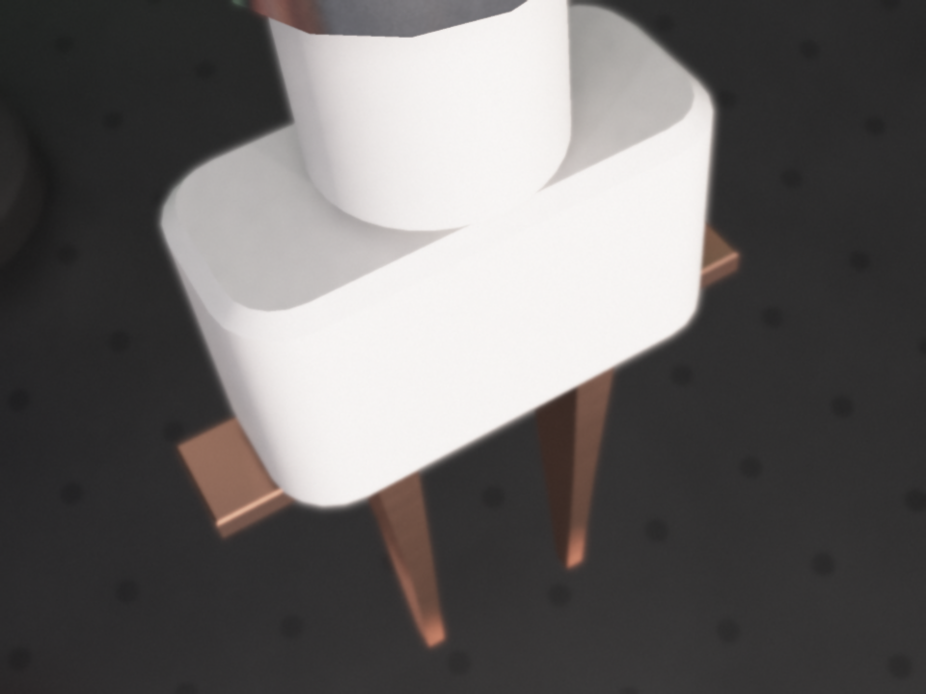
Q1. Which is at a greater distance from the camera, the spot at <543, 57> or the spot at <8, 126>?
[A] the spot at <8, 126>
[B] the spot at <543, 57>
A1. A

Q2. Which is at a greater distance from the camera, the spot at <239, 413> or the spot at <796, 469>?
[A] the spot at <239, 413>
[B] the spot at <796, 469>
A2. B

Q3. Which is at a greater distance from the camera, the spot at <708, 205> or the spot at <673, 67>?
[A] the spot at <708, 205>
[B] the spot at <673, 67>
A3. A

